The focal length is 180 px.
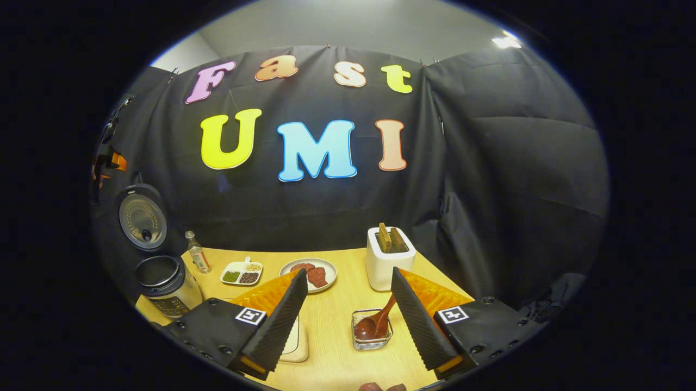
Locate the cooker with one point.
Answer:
(167,283)

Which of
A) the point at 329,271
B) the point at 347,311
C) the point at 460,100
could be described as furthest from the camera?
the point at 460,100

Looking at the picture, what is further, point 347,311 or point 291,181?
point 291,181

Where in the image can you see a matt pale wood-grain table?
[337,347]

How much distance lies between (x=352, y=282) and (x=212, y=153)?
0.823 metres

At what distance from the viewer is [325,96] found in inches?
28.25

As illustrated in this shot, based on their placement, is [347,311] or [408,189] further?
[408,189]

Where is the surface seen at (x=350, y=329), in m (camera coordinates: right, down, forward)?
(0.005, 0.361, 0.305)

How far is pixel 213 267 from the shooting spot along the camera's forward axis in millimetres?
491

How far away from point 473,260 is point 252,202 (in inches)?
43.48

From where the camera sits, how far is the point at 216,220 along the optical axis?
633 mm

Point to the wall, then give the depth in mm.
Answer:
(489, 190), 637 mm

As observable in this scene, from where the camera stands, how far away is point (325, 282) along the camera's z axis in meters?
0.484

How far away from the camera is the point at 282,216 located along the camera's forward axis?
29.04 inches

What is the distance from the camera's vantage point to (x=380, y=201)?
0.874 metres

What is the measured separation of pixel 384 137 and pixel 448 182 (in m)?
0.477

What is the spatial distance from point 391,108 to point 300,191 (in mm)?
723

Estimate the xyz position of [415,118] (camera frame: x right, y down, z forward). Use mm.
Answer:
(404, -560, 897)

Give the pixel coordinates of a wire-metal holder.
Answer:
(372,336)

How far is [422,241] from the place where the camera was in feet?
3.067

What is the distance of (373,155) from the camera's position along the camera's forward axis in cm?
83.4
